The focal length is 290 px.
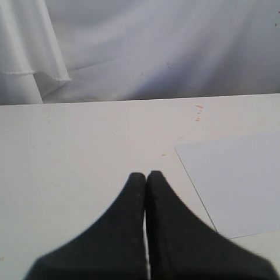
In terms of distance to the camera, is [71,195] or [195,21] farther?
[195,21]

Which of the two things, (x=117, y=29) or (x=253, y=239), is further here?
(x=117, y=29)

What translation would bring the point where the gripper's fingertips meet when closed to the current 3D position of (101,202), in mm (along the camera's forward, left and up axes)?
(289, 57, -61)

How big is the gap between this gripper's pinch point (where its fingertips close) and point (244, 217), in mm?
292

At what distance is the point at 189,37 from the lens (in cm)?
75.9

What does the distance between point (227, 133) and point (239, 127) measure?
3.7cm

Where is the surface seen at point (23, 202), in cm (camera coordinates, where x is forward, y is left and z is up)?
(42.2, 16.7, -9.0)

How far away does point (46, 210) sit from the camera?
15.98 inches

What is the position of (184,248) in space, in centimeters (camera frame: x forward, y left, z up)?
(6.4, -1.0, -2.4)

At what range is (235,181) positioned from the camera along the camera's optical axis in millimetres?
429

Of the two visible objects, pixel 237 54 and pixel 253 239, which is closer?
pixel 253 239

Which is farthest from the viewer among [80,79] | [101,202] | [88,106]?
[80,79]

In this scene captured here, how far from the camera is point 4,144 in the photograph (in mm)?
567

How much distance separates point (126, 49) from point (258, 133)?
441mm

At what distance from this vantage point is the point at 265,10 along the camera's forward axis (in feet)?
2.392

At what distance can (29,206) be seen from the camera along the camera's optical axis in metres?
0.415

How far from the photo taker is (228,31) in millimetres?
752

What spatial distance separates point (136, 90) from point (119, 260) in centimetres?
80.3

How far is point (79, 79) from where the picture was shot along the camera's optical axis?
85.1cm

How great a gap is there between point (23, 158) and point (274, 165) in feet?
1.394

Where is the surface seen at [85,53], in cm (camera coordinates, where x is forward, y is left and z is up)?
(81.4, 15.6, 24.6)

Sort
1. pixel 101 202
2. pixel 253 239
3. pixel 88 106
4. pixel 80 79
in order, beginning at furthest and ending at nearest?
pixel 80 79, pixel 88 106, pixel 101 202, pixel 253 239

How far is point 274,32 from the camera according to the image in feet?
2.475

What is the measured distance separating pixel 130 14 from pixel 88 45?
14.5cm

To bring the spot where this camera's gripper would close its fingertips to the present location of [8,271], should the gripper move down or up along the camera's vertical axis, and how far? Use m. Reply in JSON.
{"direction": "down", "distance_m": 0.119}

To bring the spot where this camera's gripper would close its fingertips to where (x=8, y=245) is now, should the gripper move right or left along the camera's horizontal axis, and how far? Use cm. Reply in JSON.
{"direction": "left", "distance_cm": 16.2}

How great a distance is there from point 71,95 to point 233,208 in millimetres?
638
